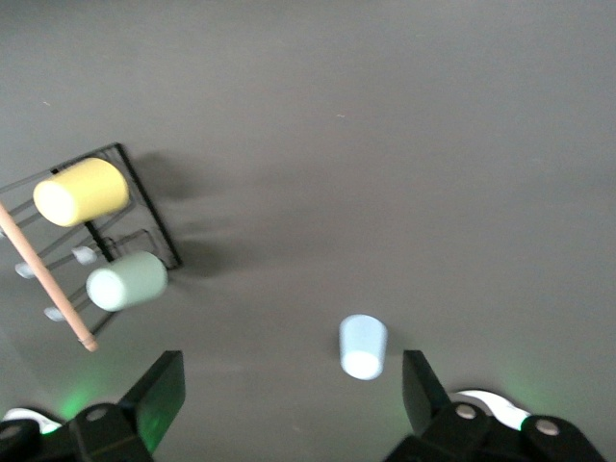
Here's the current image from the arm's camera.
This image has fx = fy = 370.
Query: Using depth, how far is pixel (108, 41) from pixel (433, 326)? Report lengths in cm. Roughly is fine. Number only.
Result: 66
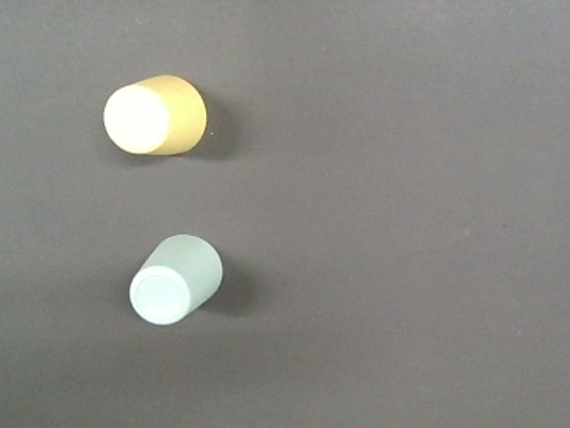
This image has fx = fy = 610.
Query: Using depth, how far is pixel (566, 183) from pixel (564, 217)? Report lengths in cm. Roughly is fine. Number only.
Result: 3
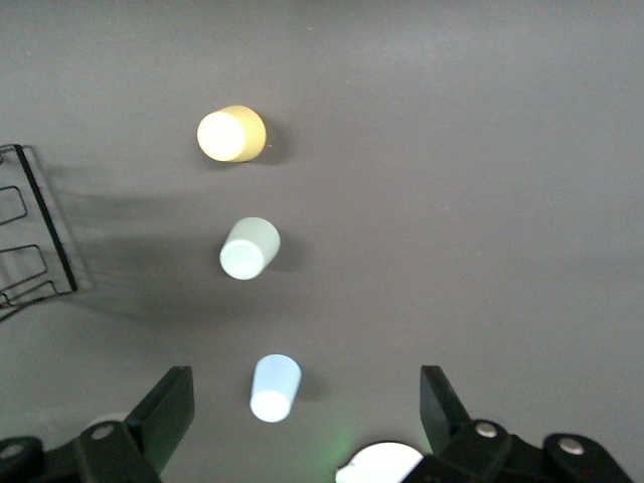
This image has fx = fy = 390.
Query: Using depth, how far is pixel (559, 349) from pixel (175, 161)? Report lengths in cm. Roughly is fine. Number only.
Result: 68
